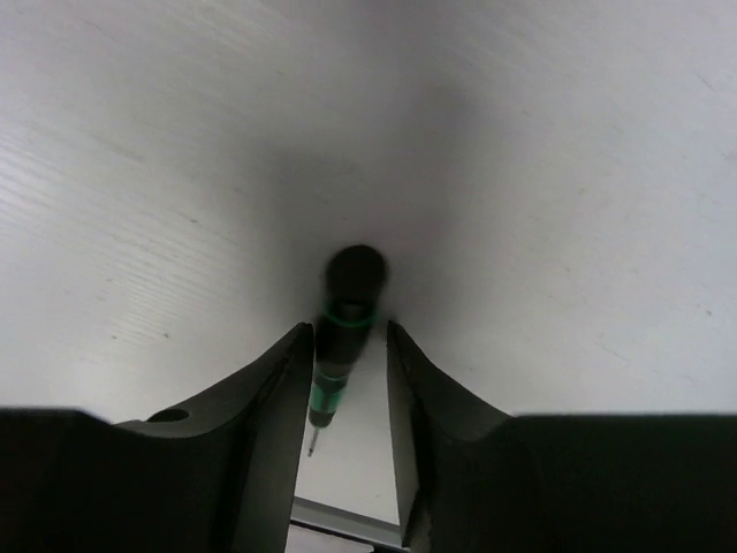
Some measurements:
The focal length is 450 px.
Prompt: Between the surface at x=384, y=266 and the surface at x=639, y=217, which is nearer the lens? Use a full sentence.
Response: From the camera's viewpoint, the closer of the surface at x=639, y=217 and the surface at x=384, y=266 is the surface at x=639, y=217.

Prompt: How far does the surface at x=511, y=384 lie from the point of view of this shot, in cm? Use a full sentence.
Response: The surface at x=511, y=384 appears at a camera distance of 16.1 cm.

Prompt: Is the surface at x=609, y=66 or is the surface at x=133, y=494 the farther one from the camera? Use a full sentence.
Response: Seen from the camera, of the surface at x=609, y=66 and the surface at x=133, y=494 the further one is the surface at x=609, y=66.

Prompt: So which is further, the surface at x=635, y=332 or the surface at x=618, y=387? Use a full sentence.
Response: Between the surface at x=635, y=332 and the surface at x=618, y=387, the one lying at greater depth is the surface at x=618, y=387.

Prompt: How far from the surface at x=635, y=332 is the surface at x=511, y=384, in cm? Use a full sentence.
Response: As the crow flies, the surface at x=511, y=384 to the surface at x=635, y=332 is 4.5 cm.

